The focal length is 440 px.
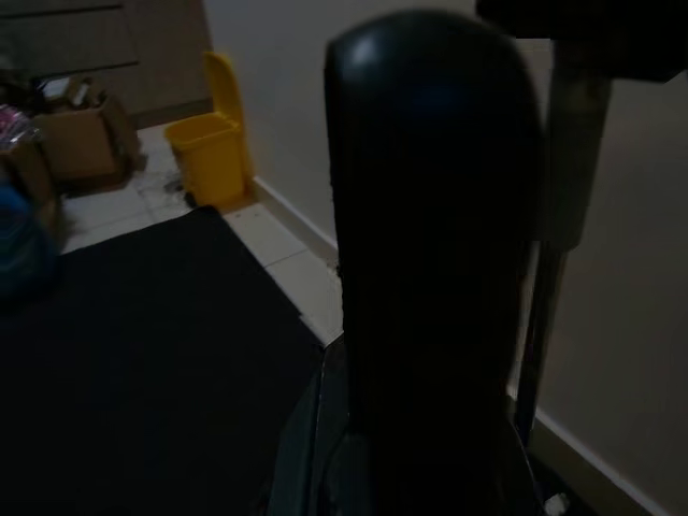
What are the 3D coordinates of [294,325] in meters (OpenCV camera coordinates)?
(-0.121, 0.151, 0.969)

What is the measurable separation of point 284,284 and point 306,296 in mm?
75

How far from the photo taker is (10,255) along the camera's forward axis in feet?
3.340

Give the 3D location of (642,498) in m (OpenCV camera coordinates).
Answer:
(0.397, 0.327, 0.591)

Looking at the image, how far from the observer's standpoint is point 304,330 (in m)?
0.954

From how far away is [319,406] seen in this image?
0.240 feet

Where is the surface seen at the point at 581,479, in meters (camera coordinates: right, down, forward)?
(0.349, 0.336, 0.655)

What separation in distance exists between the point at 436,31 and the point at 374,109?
0.037 feet

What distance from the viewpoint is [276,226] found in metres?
1.285

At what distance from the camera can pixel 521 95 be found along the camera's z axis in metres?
0.050

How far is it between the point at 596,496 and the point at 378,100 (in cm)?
78.6

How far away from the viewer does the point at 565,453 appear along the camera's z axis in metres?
0.662

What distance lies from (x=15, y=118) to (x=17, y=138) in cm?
6.3

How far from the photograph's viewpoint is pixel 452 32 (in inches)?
1.96

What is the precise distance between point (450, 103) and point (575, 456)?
755mm

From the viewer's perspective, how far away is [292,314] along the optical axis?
99.4 centimetres

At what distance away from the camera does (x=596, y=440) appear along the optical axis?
62.6cm
